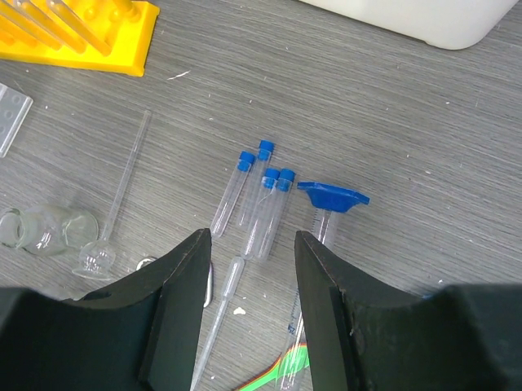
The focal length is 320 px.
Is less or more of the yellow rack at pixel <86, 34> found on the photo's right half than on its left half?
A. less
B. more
A

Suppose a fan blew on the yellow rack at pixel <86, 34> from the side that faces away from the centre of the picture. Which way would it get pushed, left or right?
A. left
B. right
B

